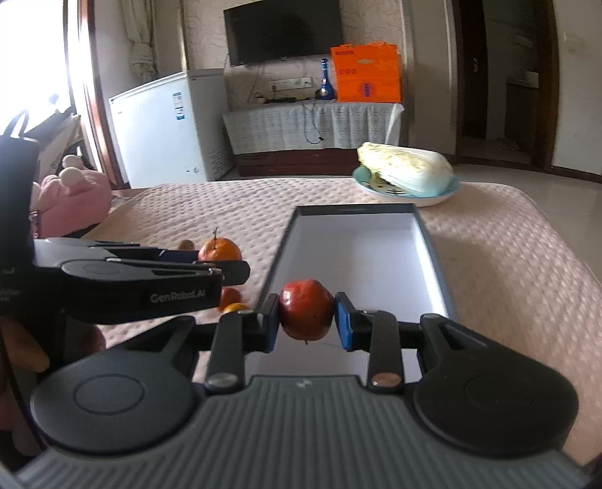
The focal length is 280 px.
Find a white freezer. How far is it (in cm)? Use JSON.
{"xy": [161, 128], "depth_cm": 170.2}
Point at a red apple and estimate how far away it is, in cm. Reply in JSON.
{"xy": [306, 313], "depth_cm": 11.8}
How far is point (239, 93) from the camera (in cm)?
209.6
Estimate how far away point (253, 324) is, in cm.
9.3
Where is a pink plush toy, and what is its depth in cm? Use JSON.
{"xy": [72, 195], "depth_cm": 44.3}
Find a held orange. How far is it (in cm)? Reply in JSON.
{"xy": [219, 249], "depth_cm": 21.0}
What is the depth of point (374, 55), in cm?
136.6
